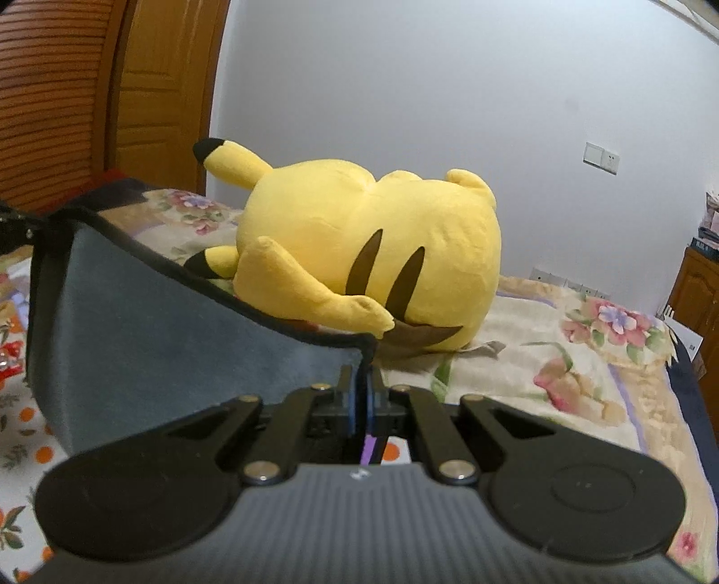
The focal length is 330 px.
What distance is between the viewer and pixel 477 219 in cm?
37.4

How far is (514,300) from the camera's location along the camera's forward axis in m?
0.608

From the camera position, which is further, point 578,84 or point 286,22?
point 286,22

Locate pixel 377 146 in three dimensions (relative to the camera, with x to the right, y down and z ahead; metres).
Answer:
(0.072, -0.668, 1.386)

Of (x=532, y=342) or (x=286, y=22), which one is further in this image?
(x=286, y=22)

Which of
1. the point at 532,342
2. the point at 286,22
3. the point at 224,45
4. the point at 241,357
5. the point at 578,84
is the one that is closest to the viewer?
the point at 241,357

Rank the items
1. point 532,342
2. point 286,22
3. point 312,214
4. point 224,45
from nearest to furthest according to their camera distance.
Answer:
point 312,214
point 532,342
point 286,22
point 224,45

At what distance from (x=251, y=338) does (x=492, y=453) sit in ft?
0.488

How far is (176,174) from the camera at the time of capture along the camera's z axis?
4.969 feet

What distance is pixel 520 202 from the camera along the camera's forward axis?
126.4 centimetres

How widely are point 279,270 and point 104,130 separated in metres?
0.798

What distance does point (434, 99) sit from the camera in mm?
1218

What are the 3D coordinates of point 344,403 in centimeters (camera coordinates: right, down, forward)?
(-0.5, 3.3, 9.7)

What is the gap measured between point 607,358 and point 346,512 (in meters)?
0.644

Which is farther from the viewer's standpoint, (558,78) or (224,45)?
(224,45)

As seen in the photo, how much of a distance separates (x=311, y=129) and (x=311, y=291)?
4.460 ft

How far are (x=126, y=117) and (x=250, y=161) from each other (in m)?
1.242

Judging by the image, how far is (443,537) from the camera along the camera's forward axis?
39mm

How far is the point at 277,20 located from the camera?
1253 millimetres

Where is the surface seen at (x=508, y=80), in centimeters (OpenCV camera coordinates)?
(61.2, -89.5, 107.5)

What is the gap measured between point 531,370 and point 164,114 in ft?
5.938

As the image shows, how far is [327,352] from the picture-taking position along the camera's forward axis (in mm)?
172

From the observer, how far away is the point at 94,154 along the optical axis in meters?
0.631
